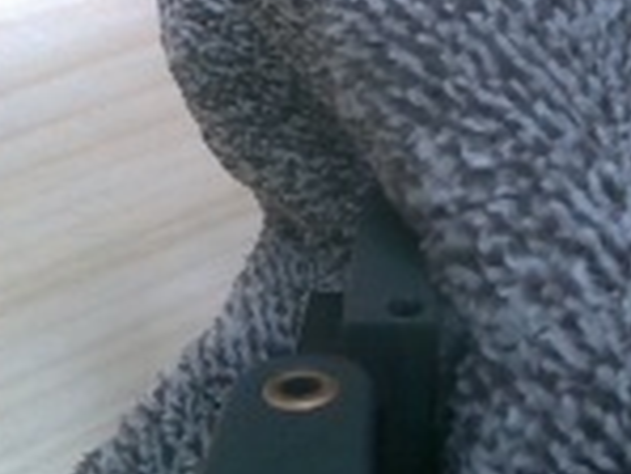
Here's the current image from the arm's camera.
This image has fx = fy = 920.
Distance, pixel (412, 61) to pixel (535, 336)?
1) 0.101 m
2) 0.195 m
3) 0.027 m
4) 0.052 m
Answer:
3
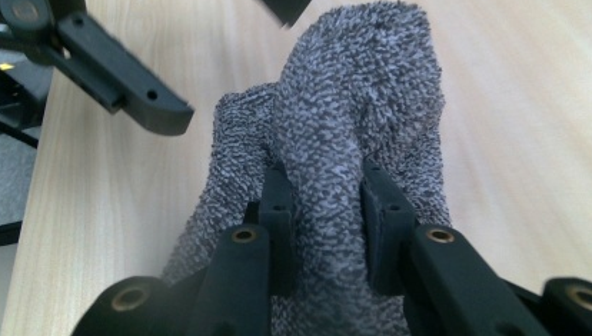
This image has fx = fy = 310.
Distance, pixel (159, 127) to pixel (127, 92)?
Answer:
0.015 m
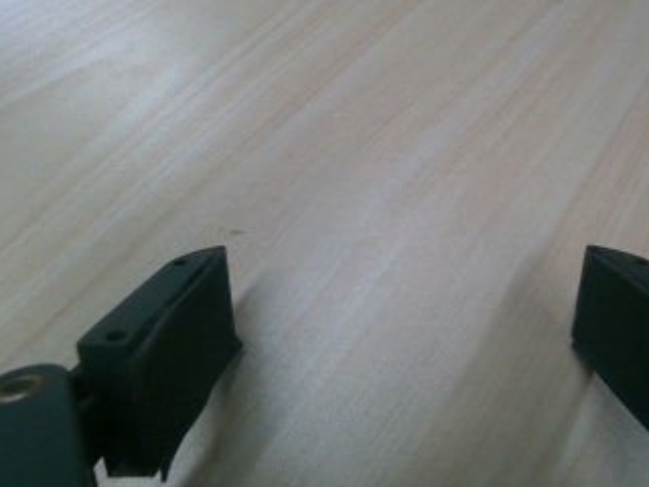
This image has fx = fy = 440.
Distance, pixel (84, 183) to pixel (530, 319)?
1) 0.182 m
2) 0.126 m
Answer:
2
